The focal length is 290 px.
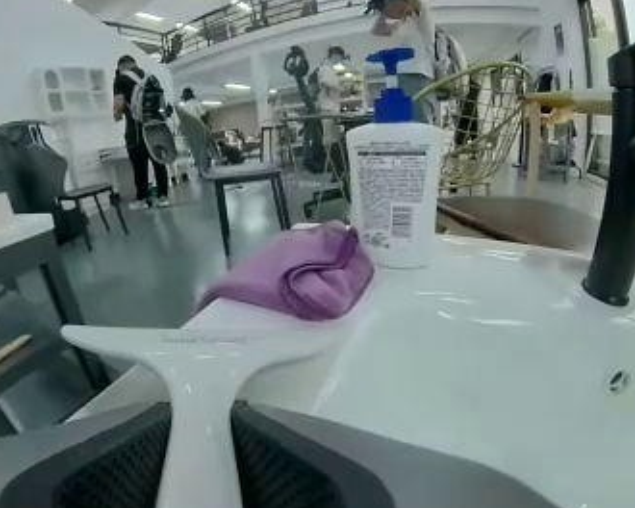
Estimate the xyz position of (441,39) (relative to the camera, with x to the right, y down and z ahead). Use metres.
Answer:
(0.811, -1.207, 1.540)

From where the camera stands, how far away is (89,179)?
2.549 metres

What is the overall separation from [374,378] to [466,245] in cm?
20.0

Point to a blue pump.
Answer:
[393, 106]

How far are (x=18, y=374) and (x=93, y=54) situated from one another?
4018 millimetres

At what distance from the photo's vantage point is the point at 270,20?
4.871 meters

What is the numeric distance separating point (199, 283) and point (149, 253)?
613 mm

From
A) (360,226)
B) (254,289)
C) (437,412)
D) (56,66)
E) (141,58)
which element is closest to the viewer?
(437,412)

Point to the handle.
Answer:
(189, 353)

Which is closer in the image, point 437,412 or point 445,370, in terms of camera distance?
point 437,412

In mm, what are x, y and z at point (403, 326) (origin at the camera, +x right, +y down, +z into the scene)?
(56, 45, 193)

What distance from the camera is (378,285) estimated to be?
0.234m

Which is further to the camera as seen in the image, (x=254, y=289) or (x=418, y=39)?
(x=418, y=39)

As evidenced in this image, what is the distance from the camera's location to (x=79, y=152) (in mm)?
2416

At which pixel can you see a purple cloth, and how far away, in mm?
[299,279], 201 mm

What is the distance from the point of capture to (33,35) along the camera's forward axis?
160.5cm

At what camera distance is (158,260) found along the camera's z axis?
146.5 cm

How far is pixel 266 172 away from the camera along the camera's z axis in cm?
135.1

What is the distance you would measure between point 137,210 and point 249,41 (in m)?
4.109

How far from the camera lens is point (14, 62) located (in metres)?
1.462
